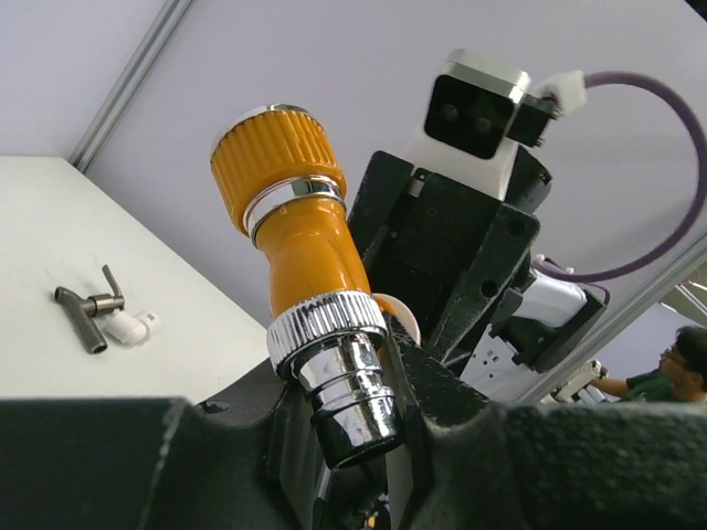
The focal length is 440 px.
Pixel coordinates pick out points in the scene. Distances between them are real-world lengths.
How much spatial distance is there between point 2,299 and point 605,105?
947 mm

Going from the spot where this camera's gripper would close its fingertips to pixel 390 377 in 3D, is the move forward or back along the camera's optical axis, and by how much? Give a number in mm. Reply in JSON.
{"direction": "back", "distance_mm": 52}

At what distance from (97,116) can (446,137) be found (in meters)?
0.856

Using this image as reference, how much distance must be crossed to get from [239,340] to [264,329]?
0.316 feet

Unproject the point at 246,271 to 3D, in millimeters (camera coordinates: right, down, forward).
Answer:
(-226, -2, 898)

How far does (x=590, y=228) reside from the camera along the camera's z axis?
799 mm

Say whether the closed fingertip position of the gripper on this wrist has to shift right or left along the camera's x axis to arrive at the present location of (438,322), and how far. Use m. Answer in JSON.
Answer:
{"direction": "right", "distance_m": 0.039}

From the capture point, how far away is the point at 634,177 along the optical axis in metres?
0.771

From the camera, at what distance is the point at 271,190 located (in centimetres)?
12.4

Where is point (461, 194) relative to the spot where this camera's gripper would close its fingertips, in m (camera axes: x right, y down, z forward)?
(0.055, -0.056, 0.072)

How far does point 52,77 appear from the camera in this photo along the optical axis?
2.259ft

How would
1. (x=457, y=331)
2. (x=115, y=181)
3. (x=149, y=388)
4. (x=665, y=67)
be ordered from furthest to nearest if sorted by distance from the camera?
(x=115, y=181) → (x=665, y=67) → (x=149, y=388) → (x=457, y=331)

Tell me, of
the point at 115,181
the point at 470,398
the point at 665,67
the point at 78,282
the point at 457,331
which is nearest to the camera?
the point at 470,398

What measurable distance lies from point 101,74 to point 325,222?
86.3 centimetres

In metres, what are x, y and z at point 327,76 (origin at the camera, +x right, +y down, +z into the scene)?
(-0.053, -0.361, 0.799)

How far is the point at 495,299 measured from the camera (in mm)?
211

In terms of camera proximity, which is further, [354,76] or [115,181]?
[115,181]

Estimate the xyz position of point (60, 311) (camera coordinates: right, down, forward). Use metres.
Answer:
(-0.379, 0.051, 0.550)

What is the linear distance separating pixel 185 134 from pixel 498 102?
790 mm

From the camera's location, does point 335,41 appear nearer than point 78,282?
No

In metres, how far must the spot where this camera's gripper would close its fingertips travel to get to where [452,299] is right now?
0.071

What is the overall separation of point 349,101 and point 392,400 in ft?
2.632

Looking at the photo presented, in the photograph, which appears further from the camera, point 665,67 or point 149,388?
point 665,67

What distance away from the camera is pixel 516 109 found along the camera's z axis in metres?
0.203

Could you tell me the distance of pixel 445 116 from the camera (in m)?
0.218

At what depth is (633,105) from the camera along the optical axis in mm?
746

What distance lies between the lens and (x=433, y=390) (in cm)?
8.1
